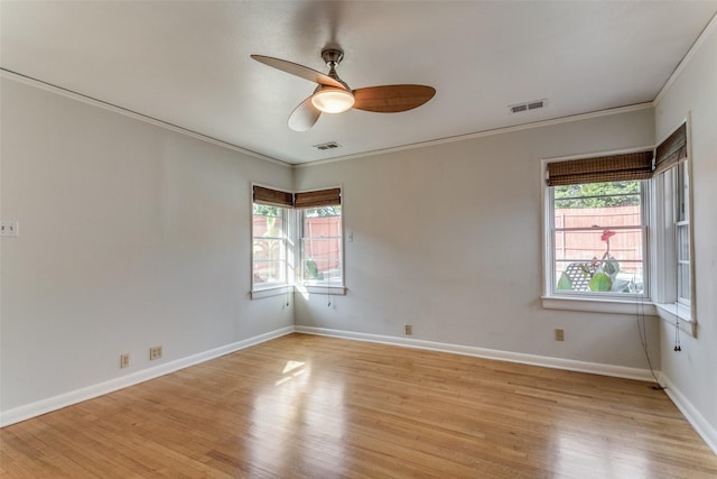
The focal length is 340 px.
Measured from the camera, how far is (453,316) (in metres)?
4.08

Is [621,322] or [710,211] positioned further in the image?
[621,322]

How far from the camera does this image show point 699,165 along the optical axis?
7.61ft

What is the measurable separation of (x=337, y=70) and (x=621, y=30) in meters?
1.83

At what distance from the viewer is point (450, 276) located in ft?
13.5

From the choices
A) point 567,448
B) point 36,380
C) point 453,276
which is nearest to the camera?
point 567,448

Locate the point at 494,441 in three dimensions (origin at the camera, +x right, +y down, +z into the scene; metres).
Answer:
(0.88, 1.31, 2.22)

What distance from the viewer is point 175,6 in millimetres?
1851

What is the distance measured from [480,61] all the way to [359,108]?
3.07ft

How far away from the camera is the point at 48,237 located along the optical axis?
2.72m

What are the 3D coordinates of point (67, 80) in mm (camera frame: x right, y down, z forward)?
(-2252, -1232, 2645)

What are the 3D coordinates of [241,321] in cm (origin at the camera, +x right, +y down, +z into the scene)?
(-150, 105, 439)

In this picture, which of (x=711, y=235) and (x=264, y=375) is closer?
(x=711, y=235)

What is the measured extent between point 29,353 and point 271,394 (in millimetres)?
1848

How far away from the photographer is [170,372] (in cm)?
350

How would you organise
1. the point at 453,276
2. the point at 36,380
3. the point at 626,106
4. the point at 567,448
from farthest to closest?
the point at 453,276
the point at 626,106
the point at 36,380
the point at 567,448

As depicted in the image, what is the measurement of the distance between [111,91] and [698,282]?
469 cm

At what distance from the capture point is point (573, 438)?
2.25m

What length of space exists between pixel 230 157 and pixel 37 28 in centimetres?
231

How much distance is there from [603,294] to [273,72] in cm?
366

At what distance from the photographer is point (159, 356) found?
3.46 m

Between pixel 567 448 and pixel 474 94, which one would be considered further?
pixel 474 94

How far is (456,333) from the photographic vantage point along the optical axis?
13.3ft
